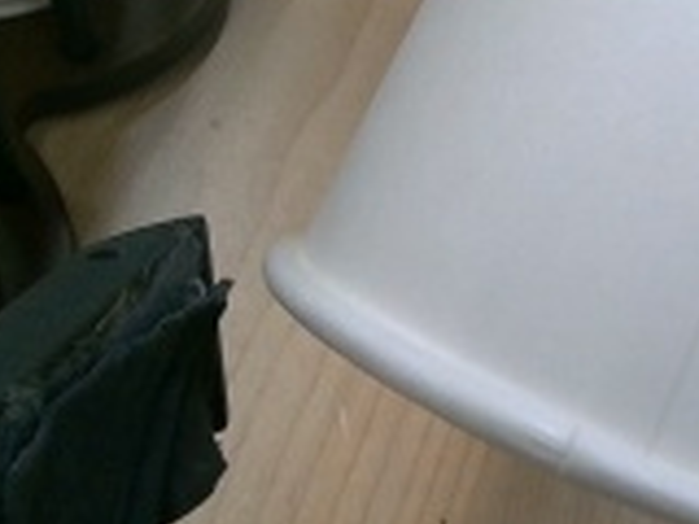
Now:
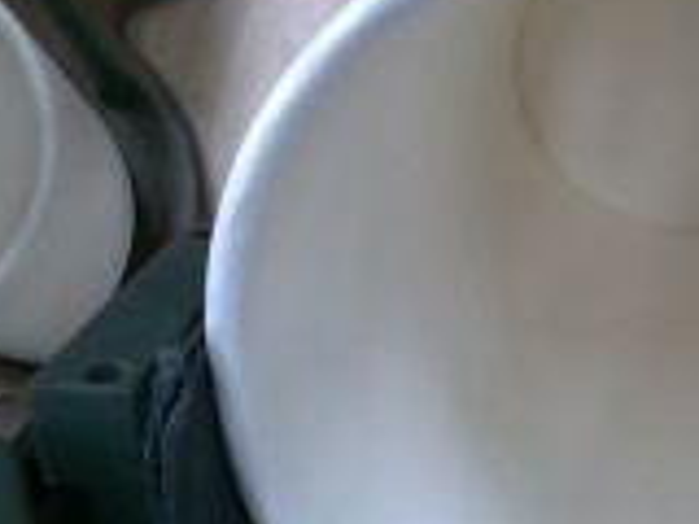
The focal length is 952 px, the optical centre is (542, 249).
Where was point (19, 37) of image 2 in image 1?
out of view
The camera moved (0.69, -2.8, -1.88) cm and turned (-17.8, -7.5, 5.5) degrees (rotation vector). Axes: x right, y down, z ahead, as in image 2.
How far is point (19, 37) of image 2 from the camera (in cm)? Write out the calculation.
Same point in image 1: out of view, so can't triangulate
Estimated depth ≈ 15.7 cm
